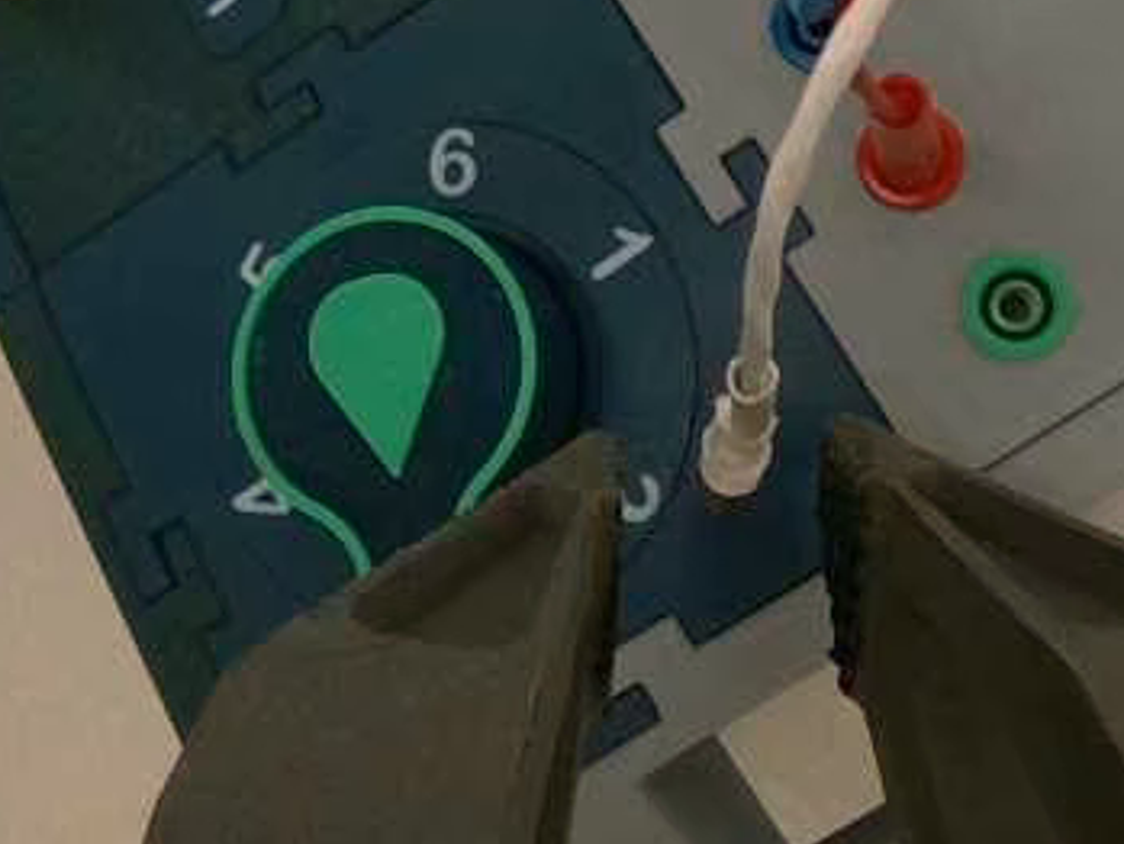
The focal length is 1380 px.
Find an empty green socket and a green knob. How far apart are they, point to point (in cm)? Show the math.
Empty green socket: at (1022, 304), depth: about 17.4 cm
Green knob: at (384, 372), depth: about 17.1 cm
Difference in the image plane: about 8.1 cm
Depth difference = 17.4 - 17.1 = 0.3 cm
Straight-line distance = sqrt(difference in the image plane^2 + depth difference^2) = sqrt(8.1^2 + 0.3^2) = 8.1 cm
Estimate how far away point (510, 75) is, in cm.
19.6
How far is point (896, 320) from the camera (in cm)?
17.7
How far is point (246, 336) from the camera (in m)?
0.18
